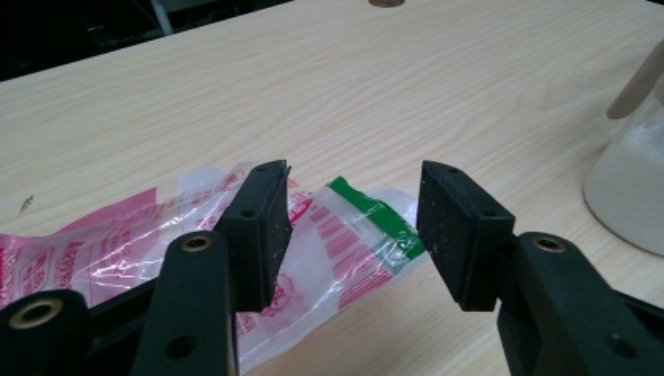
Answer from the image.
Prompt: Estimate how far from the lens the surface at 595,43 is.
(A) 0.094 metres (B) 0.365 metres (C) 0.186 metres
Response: (B) 0.365 metres

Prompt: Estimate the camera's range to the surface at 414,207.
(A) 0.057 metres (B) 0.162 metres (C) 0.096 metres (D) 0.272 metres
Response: (B) 0.162 metres

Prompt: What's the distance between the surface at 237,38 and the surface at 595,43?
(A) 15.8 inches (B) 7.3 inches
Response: (A) 15.8 inches

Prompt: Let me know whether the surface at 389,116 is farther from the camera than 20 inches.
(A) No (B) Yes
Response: (A) No

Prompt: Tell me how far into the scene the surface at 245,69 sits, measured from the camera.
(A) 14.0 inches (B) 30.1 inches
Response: (A) 14.0 inches

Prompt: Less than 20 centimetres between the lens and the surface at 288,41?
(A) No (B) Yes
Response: (A) No

